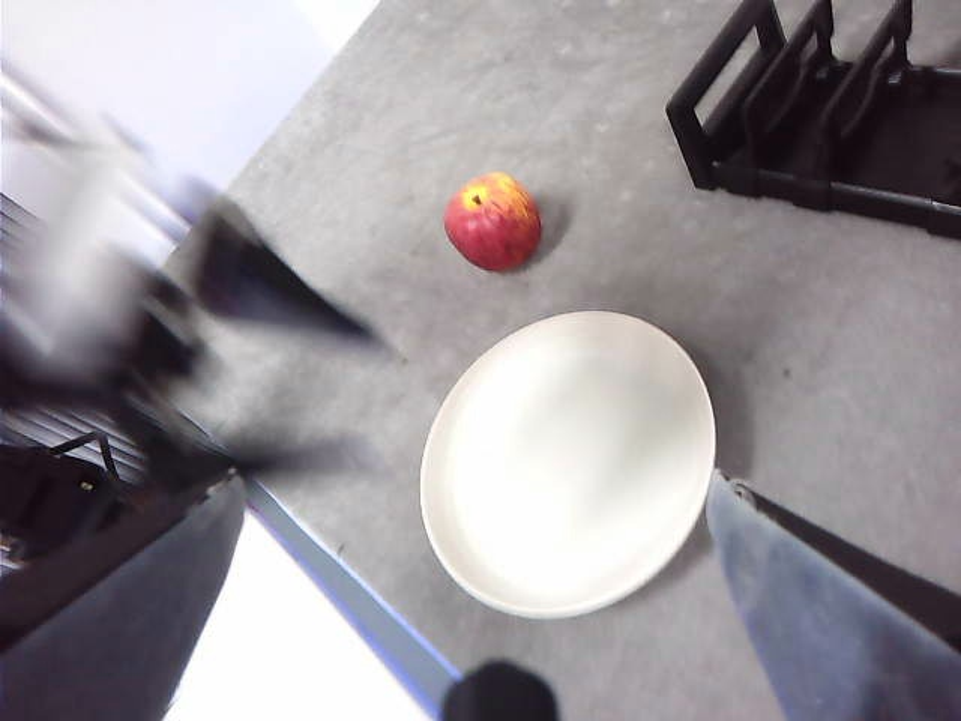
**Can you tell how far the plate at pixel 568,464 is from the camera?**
Approximately 442 mm.

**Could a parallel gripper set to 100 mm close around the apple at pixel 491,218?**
Yep.

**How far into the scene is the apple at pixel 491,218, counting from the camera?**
Approximately 515 mm.

